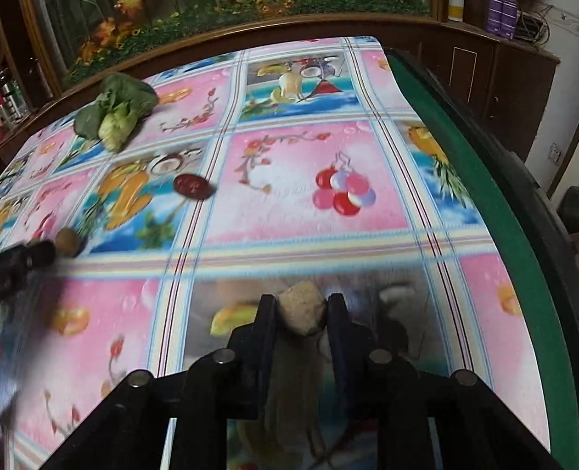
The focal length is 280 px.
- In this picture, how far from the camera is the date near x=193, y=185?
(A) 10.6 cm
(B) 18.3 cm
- (B) 18.3 cm
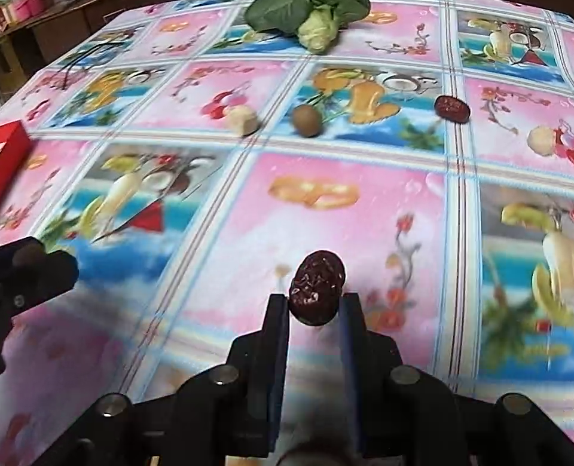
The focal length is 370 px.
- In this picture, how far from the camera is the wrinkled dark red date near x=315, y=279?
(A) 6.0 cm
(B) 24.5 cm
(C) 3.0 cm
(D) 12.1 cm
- (D) 12.1 cm
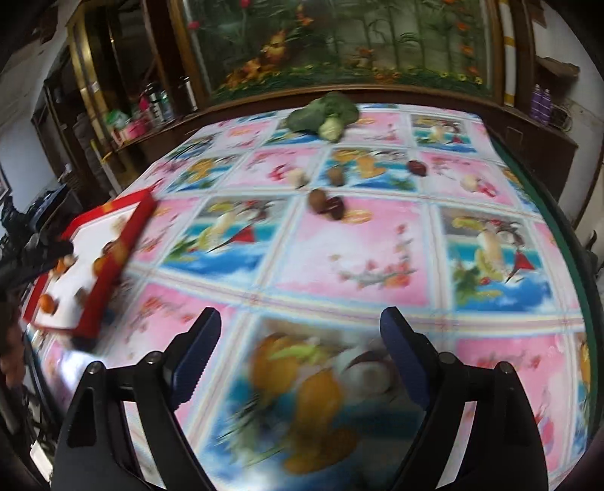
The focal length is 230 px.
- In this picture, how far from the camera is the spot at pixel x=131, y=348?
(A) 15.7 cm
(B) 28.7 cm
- (A) 15.7 cm
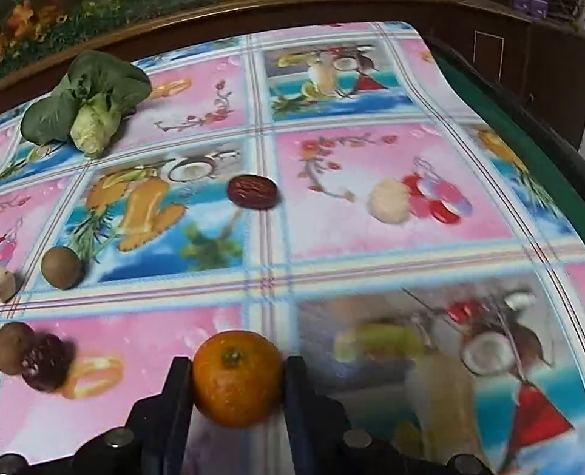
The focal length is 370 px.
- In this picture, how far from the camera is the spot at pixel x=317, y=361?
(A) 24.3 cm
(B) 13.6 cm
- (B) 13.6 cm
